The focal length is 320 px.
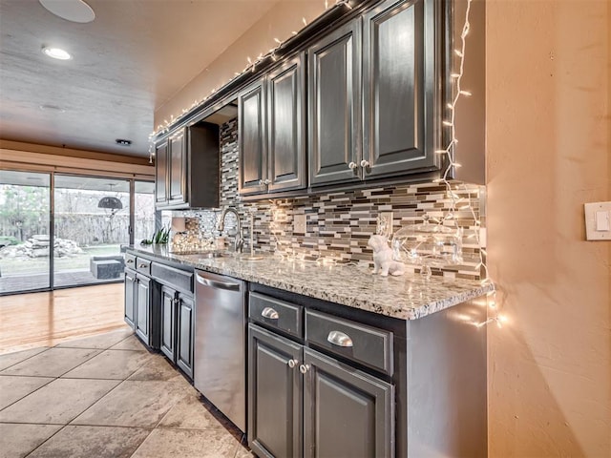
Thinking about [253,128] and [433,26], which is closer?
[433,26]

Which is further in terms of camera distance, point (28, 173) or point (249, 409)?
point (28, 173)

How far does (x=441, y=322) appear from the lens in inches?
42.0

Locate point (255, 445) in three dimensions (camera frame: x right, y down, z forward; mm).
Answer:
(-237, 1022, 1535)

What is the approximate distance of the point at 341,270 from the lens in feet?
5.54

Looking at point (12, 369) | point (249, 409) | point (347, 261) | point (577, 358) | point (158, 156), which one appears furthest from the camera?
point (158, 156)

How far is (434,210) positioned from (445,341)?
2.02 feet

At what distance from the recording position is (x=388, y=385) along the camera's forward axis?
97cm

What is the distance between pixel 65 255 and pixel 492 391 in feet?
22.6

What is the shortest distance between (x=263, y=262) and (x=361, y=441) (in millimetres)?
1166

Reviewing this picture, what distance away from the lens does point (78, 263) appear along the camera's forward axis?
241 inches

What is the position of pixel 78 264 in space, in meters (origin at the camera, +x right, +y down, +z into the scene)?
(-4.28, 0.68, 6.13)

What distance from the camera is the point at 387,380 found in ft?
3.21

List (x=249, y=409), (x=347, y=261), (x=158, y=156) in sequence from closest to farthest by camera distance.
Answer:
(x=249, y=409) → (x=347, y=261) → (x=158, y=156)

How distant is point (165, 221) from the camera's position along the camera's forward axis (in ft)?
19.6

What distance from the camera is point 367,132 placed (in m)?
1.40

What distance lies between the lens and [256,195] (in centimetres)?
215

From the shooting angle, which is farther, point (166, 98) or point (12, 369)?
point (166, 98)

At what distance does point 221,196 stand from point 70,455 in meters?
2.13

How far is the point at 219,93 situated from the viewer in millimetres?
2482

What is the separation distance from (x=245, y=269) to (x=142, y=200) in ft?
19.5

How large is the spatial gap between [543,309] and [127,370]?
9.11 feet

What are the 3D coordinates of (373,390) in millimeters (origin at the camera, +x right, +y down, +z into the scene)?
(211, 500, 1004)
